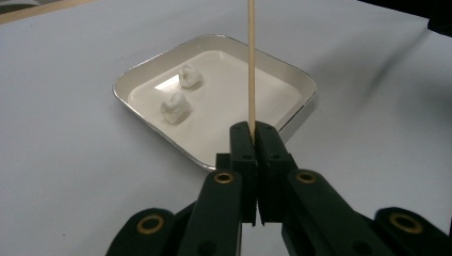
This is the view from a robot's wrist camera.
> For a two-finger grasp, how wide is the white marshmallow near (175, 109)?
2.3 cm
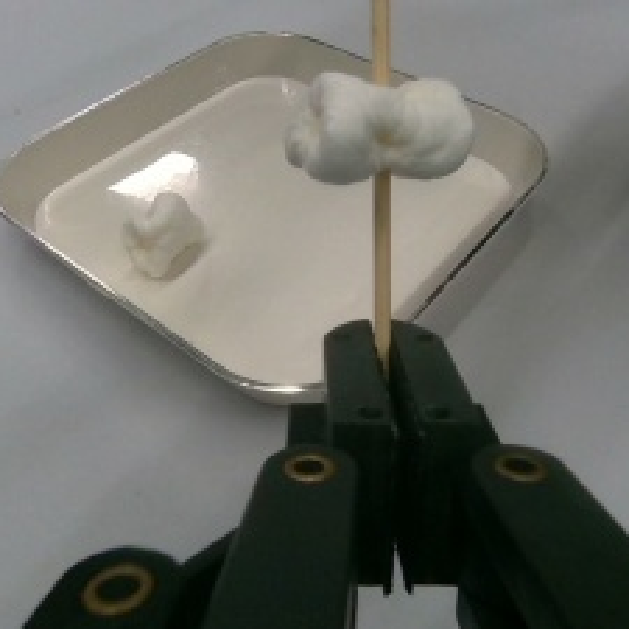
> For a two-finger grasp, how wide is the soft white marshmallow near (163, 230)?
1.6 cm
